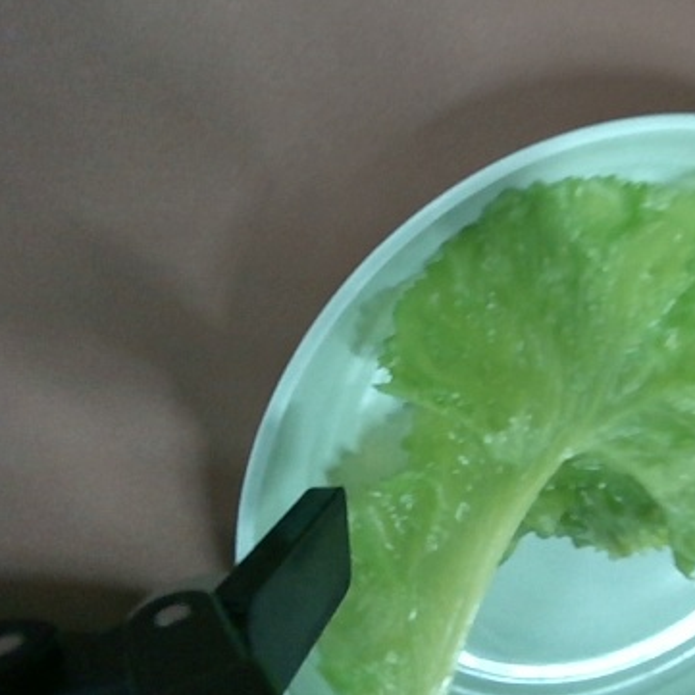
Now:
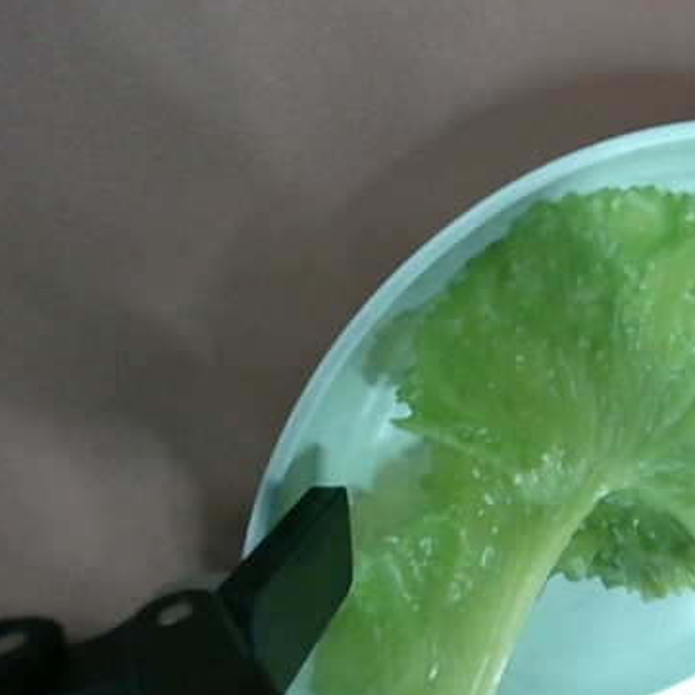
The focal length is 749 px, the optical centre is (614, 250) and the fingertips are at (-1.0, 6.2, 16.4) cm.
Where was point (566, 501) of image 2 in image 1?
[533, 461]
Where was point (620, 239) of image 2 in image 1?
[584, 224]
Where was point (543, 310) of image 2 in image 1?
[513, 288]
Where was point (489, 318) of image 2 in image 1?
[464, 295]
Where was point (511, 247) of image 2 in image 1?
[483, 230]
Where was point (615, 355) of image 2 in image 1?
[579, 329]
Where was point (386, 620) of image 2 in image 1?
[370, 568]
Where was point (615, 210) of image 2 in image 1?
[578, 197]
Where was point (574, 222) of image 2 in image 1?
[541, 208]
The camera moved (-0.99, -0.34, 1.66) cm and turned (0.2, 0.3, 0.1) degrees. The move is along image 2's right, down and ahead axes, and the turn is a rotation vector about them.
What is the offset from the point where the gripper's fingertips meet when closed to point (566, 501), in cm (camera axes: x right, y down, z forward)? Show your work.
Match in image 1: (533, 461)
Lens distortion: small
Without the rotation = (533, 461) rotated by (-0.2, -0.3, -0.1) degrees = (529, 464)
Shift in x = 529 − 566 = -37 px
Pixels from centre = 529 − 614 = -85 px
Depth = (focal length × move right − pixels from centre × move ahead) / shift = (749 × (-0.99) − (-85) × 1.66) / (-37) = (-741.51 − (-141.1)) / (-37) = -600.41 / (-37) = 16.2 cm
Right of the camera = (x − centre x) × depth / focal length = (566 − 614) × 16.2 / 749 = -1.0 cm
Down from the camera = (y − centre y) × depth / focal length = (501 − 250) × 16.2 / 749 = 5.4 cm
Offset = (right, down, depth) − fingertips = (-1.0, 5.4, 16.2) − (-1.0, 6.2, 16.4) = (0.0, -0.8, -0.2) cm
Between the fingers? yes
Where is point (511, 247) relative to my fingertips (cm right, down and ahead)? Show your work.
Match in image 1: (483, 230)
Lens distortion: small
Without the rotation = (483, 230) rotated by (-0.2, -0.3, -0.1) degrees = (479, 233)
Shift in x = 479 − 511 = -32 px
Pixels from centre = 479 − 614 = -135 px
Depth = (focal length × move right − pixels from centre × move ahead) / shift = (749 × (-0.99) − (-135) × 1.66) / (-32) = (-741.51 − (-224.1)) / (-32) = -517.41 / (-32) = 16.2 cm
Right of the camera = (x − centre x) × depth / focal length = (511 − 614) × 16.2 / 749 = -2.2 cm
Down from the camera = (y − centre y) × depth / focal length = (247 − 250) × 16.2 / 749 = -0.1 cm
Offset = (right, down, depth) − fingertips = (-2.2, -0.1, 16.2) − (-1.0, 6.2, 16.4) = (-1.2, -6.3, -0.2) cm
Between the fingers? no
